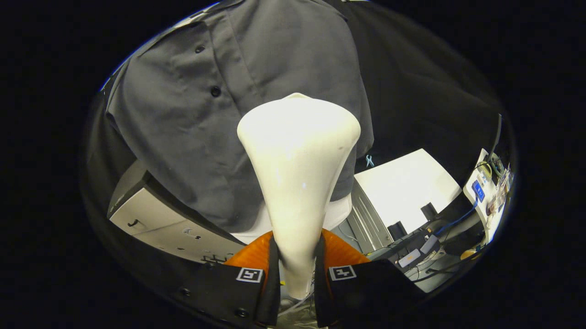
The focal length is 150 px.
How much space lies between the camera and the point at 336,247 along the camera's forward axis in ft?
0.302

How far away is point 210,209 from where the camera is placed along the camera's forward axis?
0.224 meters

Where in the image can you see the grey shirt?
(256, 101)

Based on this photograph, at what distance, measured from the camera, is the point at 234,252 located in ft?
1.584

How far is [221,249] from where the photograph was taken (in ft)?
1.416

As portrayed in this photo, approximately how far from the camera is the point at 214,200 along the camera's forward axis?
0.225 m

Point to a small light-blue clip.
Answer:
(369, 160)

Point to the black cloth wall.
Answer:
(421, 86)

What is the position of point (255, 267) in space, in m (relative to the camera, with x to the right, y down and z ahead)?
(-0.027, 0.073, 0.069)

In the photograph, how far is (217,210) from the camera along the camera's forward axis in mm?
231

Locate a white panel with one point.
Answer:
(403,187)

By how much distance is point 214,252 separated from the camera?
430 millimetres

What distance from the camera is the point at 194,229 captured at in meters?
0.296

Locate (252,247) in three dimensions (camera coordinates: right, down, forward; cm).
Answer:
(-3.5, 7.2, 9.3)
